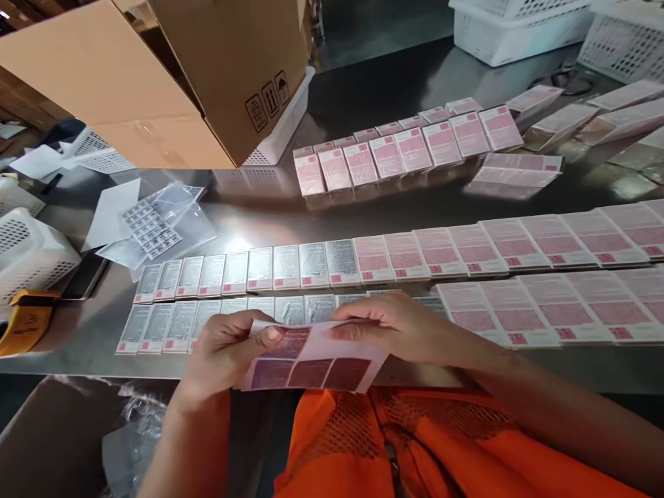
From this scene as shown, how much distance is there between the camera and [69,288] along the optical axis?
443 mm

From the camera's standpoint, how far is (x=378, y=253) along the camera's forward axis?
0.358 m

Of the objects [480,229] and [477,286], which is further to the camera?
[480,229]

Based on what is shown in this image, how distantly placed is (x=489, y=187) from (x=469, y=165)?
0.253 feet

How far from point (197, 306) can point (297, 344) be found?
237 mm

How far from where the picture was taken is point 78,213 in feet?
2.324

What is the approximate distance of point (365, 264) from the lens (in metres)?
0.353

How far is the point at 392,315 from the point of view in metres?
0.201

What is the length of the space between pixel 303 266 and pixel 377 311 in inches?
7.15

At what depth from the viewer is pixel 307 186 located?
17.41 inches

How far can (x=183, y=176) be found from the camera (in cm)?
70.1

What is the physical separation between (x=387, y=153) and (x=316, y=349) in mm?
448

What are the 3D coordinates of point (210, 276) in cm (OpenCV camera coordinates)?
(-22.4, 6.6, 37.1)

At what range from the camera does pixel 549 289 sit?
0.319m

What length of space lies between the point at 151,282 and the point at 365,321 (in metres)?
0.418

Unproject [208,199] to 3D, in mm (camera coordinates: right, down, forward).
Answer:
(-397, -213, 640)

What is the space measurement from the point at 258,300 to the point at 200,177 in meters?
0.687

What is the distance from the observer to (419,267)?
0.342m

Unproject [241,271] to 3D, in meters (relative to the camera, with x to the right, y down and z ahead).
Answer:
(-0.162, 0.054, 0.368)

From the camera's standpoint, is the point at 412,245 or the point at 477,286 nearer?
the point at 477,286
